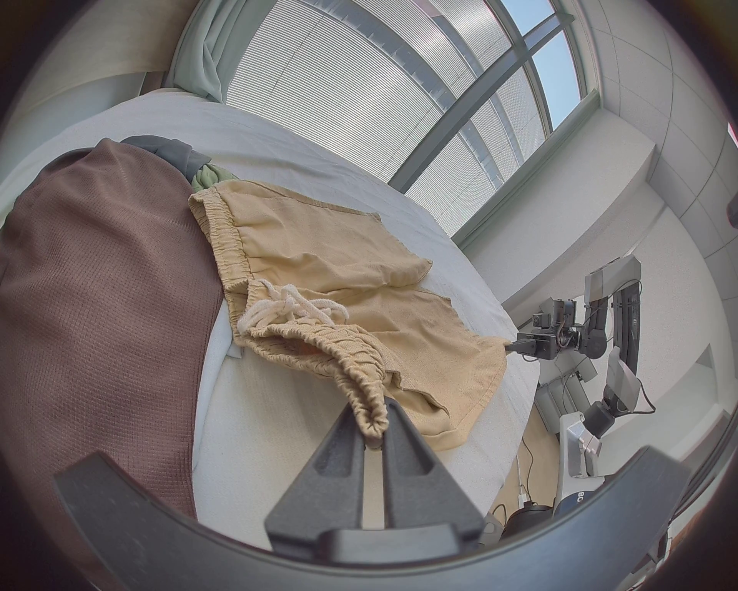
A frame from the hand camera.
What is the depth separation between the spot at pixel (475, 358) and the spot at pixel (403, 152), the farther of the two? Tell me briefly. by 0.920 m
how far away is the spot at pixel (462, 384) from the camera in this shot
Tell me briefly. Roughly 0.281 m from the viewpoint.
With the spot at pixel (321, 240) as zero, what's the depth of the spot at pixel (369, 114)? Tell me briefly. The spot at pixel (369, 114) is farther by 0.657 m.
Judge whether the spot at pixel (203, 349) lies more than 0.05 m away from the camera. yes
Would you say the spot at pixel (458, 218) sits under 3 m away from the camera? yes
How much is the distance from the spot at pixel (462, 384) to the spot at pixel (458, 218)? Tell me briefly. I'd say 1.990 m.
